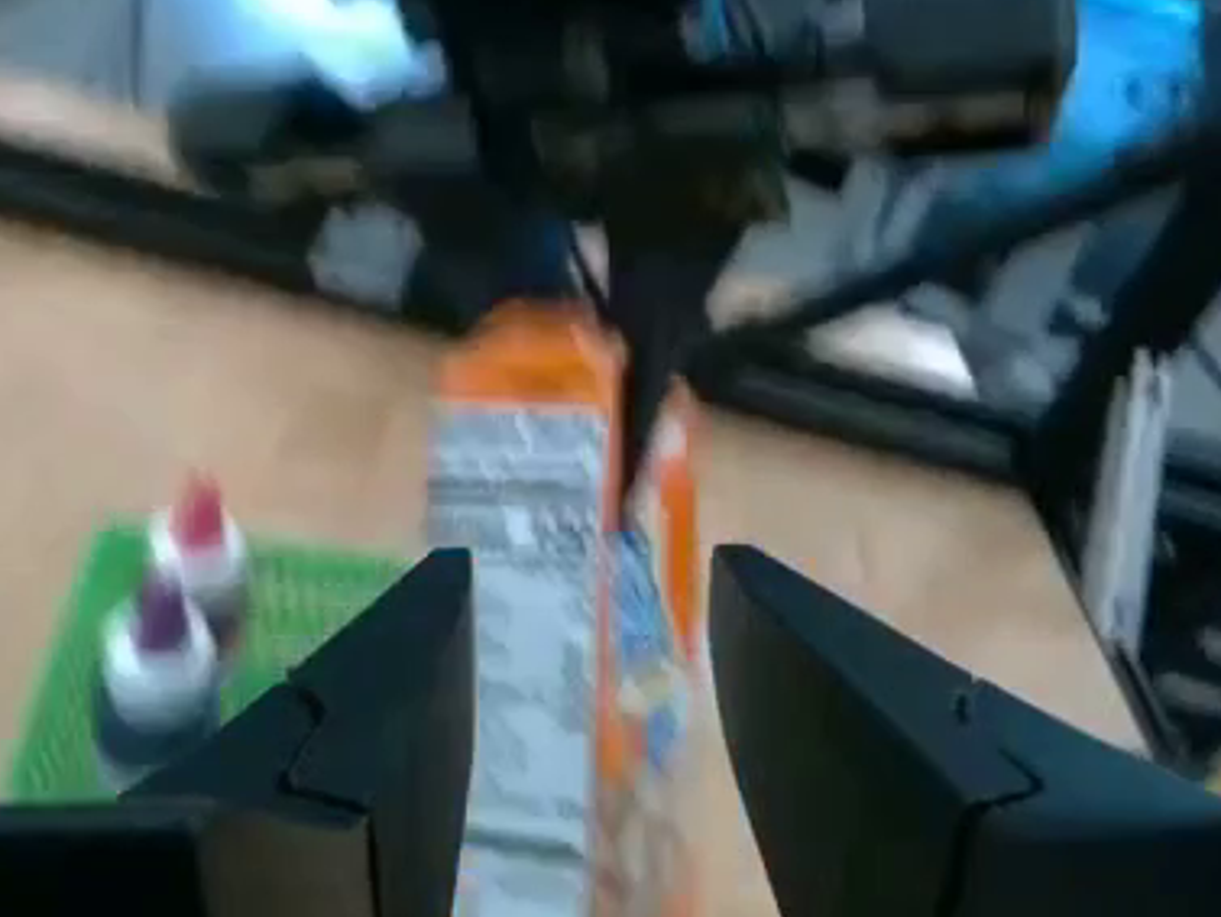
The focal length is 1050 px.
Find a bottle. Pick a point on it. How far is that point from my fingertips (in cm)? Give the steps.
Where the fingertips would meet: at (585, 583), depth ≈ 11.0 cm
Bottle: at (160, 662), depth ≈ 26.6 cm
Forward = object depth − fingertip depth = 26.6 − 11.0 = 15.6 cm
Right of the fingertips ≈ -9.3 cm
Down from the fingertips ≈ 4.8 cm
Straight-line distance = √(forward² + right² + down²) = √(15.6² + (-9.3)² + 4.8²) = 18.8 cm
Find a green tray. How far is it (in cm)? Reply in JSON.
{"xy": [319, 584], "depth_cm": 37.1}
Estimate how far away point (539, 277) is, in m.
0.22
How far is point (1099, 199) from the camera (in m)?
0.52
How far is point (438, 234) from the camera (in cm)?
21.4
